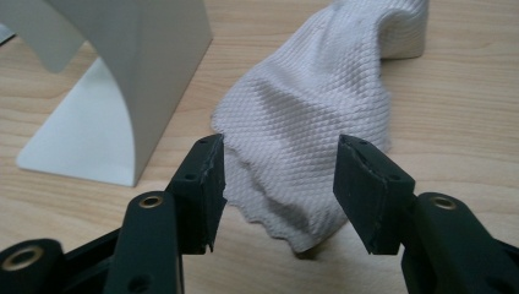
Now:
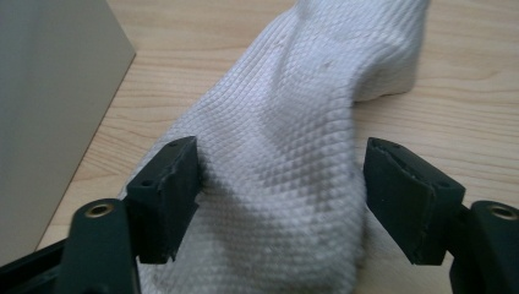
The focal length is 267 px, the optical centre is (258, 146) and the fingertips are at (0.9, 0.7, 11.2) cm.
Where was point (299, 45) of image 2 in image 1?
[336, 22]
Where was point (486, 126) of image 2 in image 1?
[481, 77]
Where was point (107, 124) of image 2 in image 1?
[196, 79]
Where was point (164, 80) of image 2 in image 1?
[235, 53]
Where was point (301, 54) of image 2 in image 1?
[339, 25]
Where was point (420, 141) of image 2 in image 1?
[429, 86]
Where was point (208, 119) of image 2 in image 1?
[272, 69]
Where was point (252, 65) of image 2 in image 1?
[301, 40]
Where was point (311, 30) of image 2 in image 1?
[345, 11]
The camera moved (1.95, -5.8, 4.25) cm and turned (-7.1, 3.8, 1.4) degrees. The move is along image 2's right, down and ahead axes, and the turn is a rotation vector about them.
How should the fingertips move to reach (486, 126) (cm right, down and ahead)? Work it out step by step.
In image 1: (481, 77)
Lens distortion: small
Without the rotation = (481, 77) rotated by (7.1, -3.8, -1.4) degrees = (459, 40)
Disparity in y = 40 - 126 = -86 px
Pixels from centre = 40 - 146 = -106 px
Depth = (focal length · move down - pixels from centre · move ahead) / disparity = (267 · (-5.8) - (-106) · 4.25) / (-86) = (-1548.6 - (-450.5)) / (-86) = -1098.1 / (-86) = 12.8 cm
Right of the camera = (x - centre x) · depth / focal length = (486 - 258) · 12.8 / 267 = 10.9 cm
Down from the camera = (y - centre y) · depth / focal length = (126 - 146) · 12.8 / 267 = -1.0 cm
Offset = (right, down, depth) - fingertips = (10.9, -1.0, 12.8) - (0.9, 0.7, 11.2) = (10.0, -1.7, 1.6) cm
Is that point where the fingertips would close? no
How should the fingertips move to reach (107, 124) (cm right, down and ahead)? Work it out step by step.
In image 1: (196, 79)
Lens distortion: small
Without the rotation = (196, 79) rotated by (7.1, -3.8, -1.4) degrees = (172, 43)
Disparity in y = 43 - 124 = -81 px
Pixels from centre = 43 - 146 = -103 px
Depth = (focal length · move down - pixels from centre · move ahead) / disparity = (267 · (-5.8) - (-103) · 4.25) / (-81) = (-1548.6 - (-437.75)) / (-81) = -1110.85 / (-81) = 13.7 cm
Right of the camera ≈ -7.9 cm
Down from the camera ≈ -1.2 cm
Offset = (right, down, depth) - fingertips = (-7.9, -1.2, 13.7) - (0.9, 0.7, 11.2) = (-8.8, -1.9, 2.5) cm
Is that point where the fingertips would close? no
